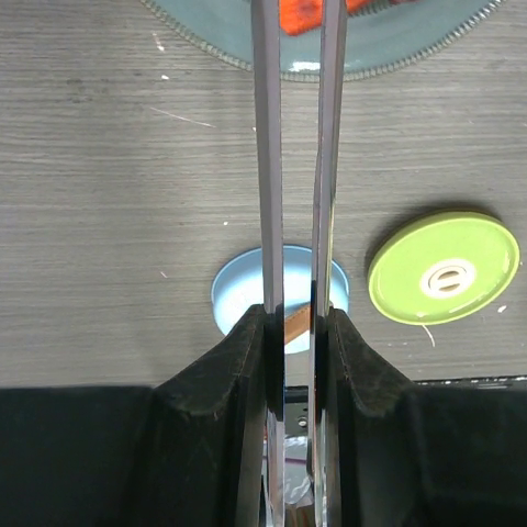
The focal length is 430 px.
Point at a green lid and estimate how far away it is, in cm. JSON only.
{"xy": [450, 262], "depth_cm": 32.7}
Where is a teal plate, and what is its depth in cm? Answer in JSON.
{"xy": [390, 37], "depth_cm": 20.4}
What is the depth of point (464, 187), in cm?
29.2
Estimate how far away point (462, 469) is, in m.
0.031
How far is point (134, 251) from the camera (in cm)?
30.9
